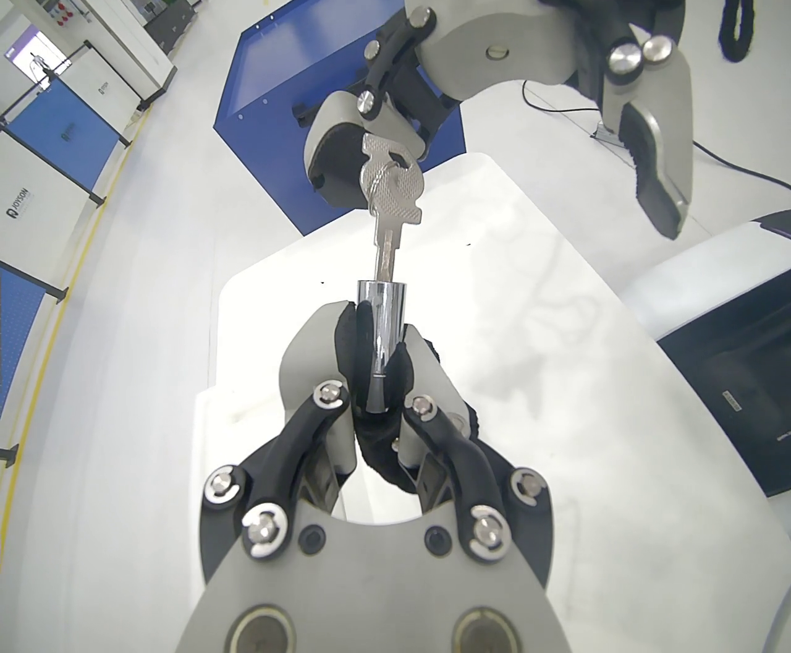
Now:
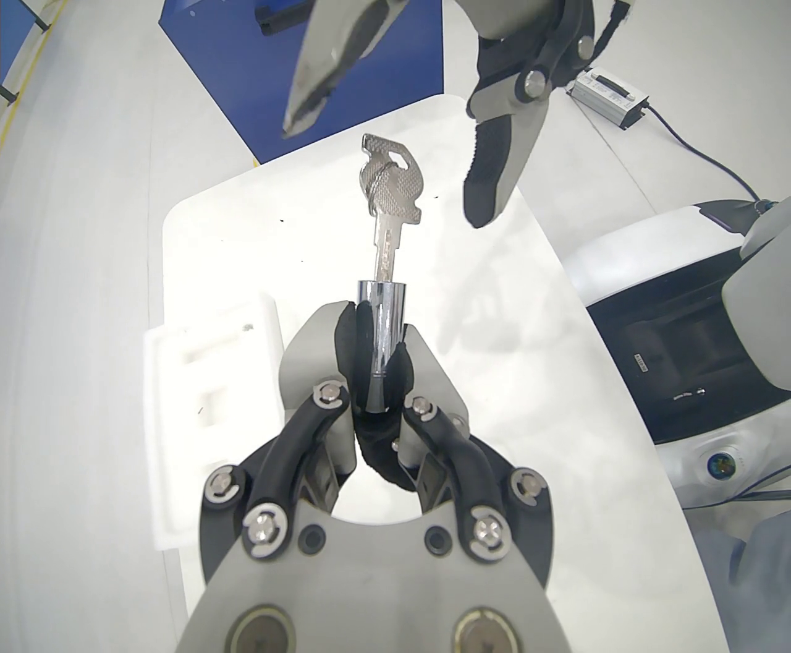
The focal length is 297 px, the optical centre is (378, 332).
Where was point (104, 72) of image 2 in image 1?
[176, 177]
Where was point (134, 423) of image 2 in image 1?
[188, 488]
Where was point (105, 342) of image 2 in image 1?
[168, 408]
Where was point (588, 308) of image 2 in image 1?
[659, 342]
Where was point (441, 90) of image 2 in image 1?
[464, 150]
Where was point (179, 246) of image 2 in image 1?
[232, 313]
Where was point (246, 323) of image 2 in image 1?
hidden
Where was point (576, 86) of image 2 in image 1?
[600, 129]
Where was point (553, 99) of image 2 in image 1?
[578, 142]
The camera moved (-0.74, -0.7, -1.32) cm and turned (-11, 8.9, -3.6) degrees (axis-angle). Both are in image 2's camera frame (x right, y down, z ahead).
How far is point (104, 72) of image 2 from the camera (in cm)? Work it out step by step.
Match in image 1: (176, 177)
Lens distortion: too large to triangulate
Depth by eye ~ 203.4 cm
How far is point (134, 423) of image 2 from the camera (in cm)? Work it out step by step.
Match in image 1: (188, 488)
Lens distortion: too large to triangulate
Depth by eye ~ 112.4 cm
